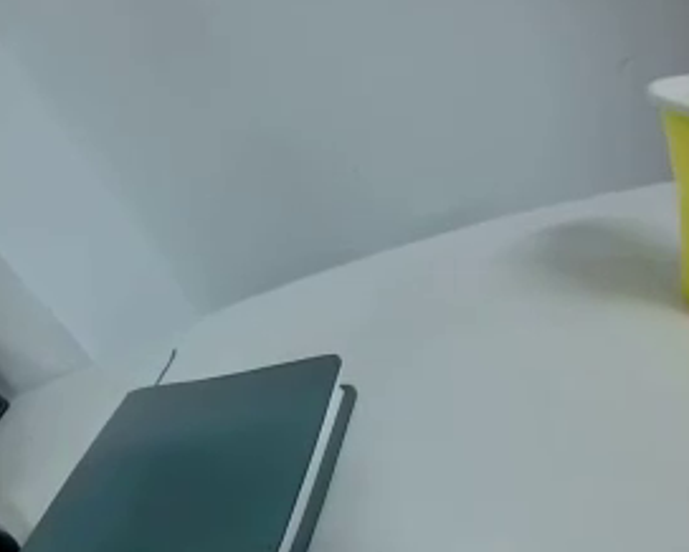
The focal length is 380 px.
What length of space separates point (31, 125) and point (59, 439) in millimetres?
366

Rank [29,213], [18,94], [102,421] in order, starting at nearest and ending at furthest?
[102,421] → [29,213] → [18,94]

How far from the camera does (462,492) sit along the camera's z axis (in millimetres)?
112

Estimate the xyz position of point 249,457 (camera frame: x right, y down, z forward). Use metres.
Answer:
(-0.033, 0.066, 0.127)

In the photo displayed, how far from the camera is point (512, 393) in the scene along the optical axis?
0.469 feet

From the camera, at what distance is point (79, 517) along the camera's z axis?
0.373 feet

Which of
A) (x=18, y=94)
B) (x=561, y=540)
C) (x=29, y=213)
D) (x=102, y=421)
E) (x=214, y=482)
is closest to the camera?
(x=561, y=540)

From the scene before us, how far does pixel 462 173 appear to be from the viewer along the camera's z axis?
0.45 meters

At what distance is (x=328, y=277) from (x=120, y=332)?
9.95 inches

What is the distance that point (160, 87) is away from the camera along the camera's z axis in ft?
1.29

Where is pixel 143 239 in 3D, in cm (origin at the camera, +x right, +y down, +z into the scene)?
(-25.5, -6.2, 47.0)

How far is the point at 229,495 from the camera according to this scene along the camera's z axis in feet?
0.38

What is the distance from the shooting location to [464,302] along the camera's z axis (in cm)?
20.1

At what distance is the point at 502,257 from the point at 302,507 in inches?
6.91

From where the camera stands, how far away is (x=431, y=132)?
1.403ft

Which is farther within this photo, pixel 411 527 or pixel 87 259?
pixel 87 259

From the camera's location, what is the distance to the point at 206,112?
412 mm

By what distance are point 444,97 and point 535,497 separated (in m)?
0.39

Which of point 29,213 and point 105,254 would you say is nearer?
point 29,213

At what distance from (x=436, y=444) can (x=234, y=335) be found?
0.545ft

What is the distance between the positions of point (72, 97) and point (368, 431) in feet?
1.59

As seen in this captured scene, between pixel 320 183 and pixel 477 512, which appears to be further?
pixel 320 183

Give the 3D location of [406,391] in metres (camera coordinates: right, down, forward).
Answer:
(0.027, 0.046, 0.160)
